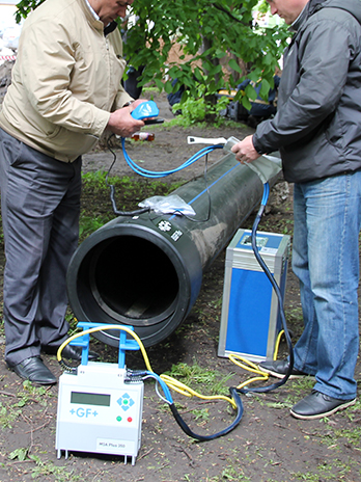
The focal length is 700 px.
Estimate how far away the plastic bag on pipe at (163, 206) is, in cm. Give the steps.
Opposite edges: (138, 205), (194, 210)
Real size ≈ 30.3 cm
Size in the image = √((194 − 138)² + (210 − 205)²) = 56 px
Distance from the camera = focal length × real size / size in the image = 700 × 30.3 / 56 = 378.8 cm
